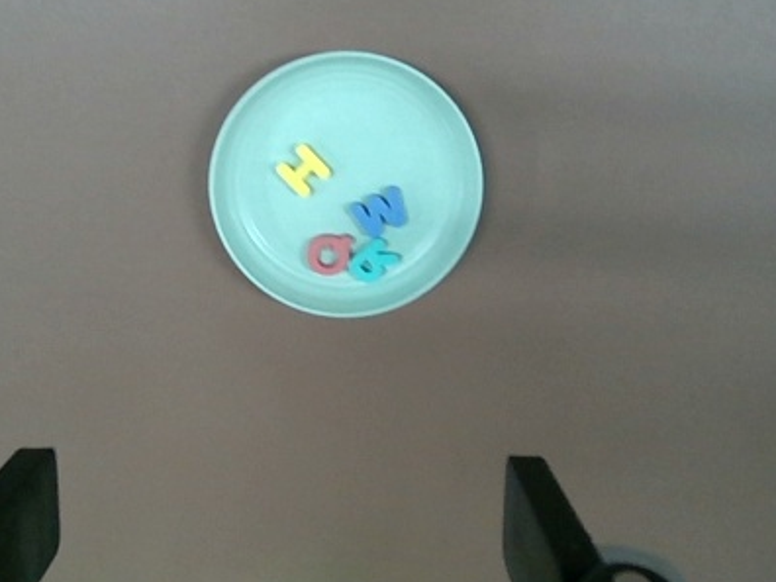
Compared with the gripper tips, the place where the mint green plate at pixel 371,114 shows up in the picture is higher.
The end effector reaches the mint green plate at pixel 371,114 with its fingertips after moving 3.9 cm right, 9.5 cm up and 41.4 cm forward.
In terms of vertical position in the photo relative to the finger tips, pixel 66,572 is further down.
